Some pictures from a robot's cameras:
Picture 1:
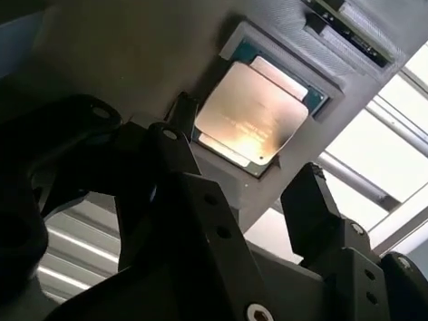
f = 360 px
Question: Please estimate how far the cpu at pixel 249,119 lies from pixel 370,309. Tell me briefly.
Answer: About 10.1 centimetres apart.

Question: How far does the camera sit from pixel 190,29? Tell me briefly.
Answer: Estimated at 15.8 centimetres.

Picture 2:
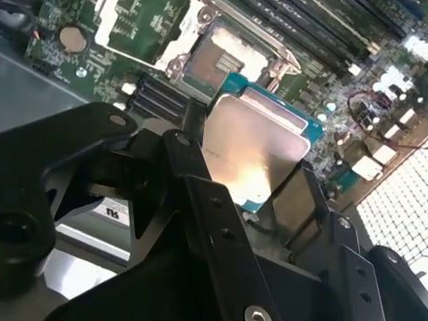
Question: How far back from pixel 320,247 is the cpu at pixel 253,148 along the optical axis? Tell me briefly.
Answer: About 3.4 centimetres further away.

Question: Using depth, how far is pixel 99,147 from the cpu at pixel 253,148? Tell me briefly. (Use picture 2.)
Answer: Estimated: 6.4 centimetres.

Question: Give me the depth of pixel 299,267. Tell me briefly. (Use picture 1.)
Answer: Estimated at 9.0 centimetres.

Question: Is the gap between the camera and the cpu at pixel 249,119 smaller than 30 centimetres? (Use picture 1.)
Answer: Yes

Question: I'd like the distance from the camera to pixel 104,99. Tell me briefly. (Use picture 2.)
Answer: Maybe 31.7 centimetres.

